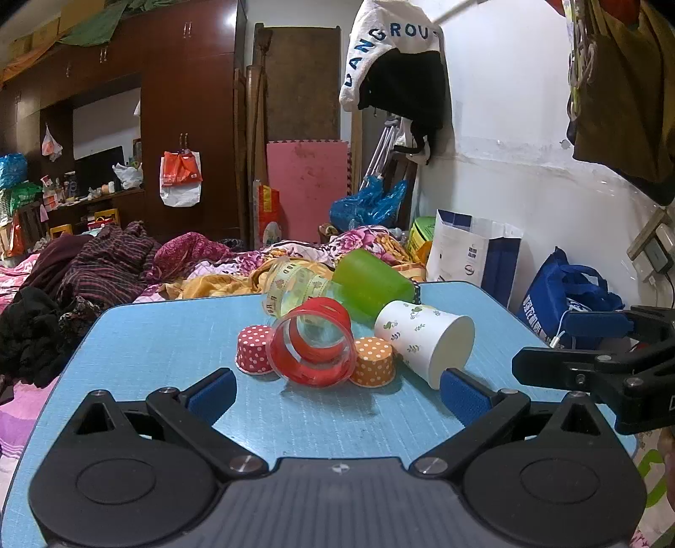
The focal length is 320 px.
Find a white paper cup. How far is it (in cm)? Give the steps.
Position in the image: (422, 339)
Edges: (402, 360), (446, 312)
Size in the image = √((446 − 402)² + (360 − 312)²) = 65 px
Real size ≈ 5.8 cm
Depth = focal length × real size / size in the image = 320 × 5.8 / 65 = 28.6 cm
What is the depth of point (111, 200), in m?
2.03
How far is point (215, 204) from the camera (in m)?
2.23
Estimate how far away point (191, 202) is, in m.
2.12
